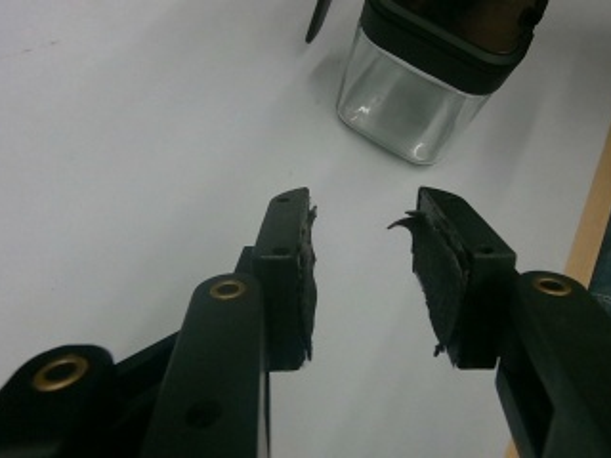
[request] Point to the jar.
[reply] (x=407, y=105)
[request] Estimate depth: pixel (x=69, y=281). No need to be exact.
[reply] Pixel (x=69, y=281) sits about 8 inches away.
